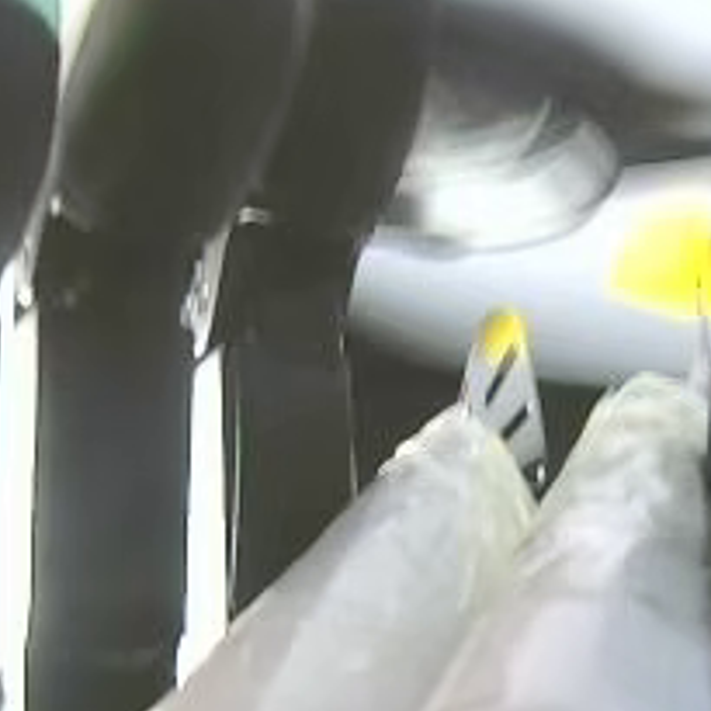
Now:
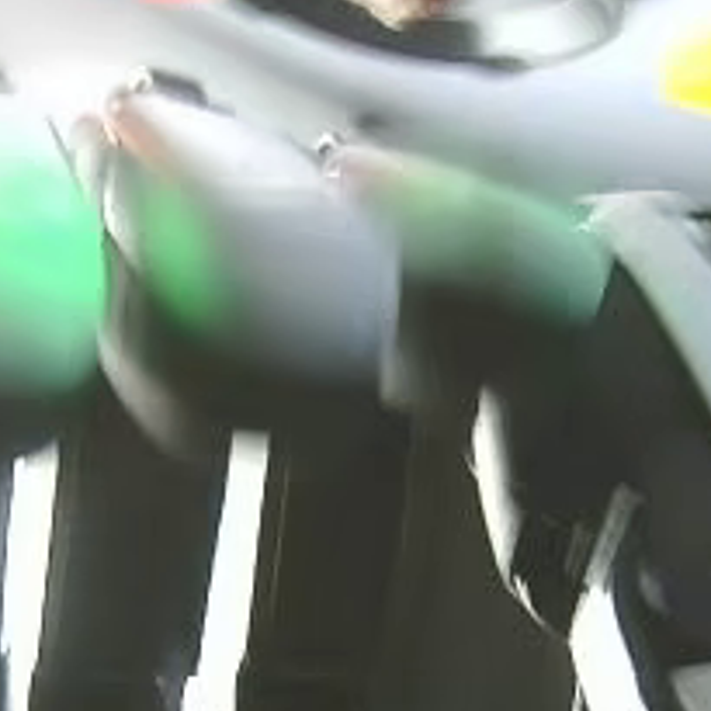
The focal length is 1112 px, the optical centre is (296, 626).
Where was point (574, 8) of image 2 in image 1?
[531, 173]
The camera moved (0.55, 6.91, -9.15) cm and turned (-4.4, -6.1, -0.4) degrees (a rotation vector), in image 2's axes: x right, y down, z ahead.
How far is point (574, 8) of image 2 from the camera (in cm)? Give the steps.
In image 1: (531, 173)
Lens distortion: too large to triangulate
Depth by eye ≈ 42.2 cm
